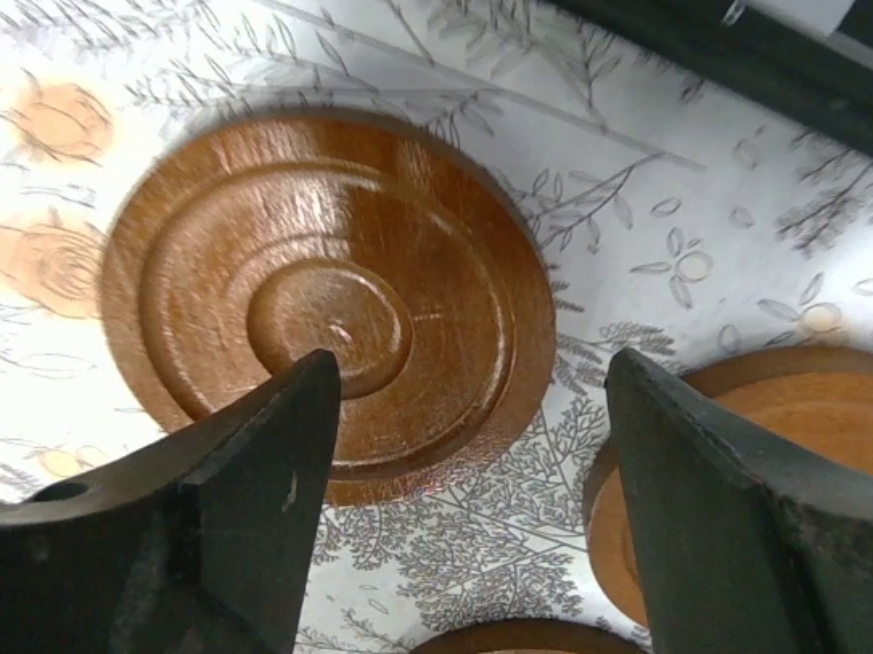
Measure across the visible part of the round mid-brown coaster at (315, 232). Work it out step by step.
True size ≈ 10.8 cm
Edge pixels: (124, 206), (544, 389)
Size in pixels = sqrt((544 - 124)^2 + (389 - 206)^2) = 458 px
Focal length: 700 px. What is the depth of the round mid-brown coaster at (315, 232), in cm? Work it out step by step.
Depth = focal length * true size / size in pixels = 700 * 10.8 / 458 = 16.5 cm
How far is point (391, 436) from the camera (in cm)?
18.5
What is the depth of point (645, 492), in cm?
11.6
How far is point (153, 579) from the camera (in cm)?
6.5
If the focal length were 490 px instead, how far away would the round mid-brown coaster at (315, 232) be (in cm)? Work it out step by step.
Depth = focal length * true size / size in pixels = 490 * 10.8 / 458 = 11.6 cm
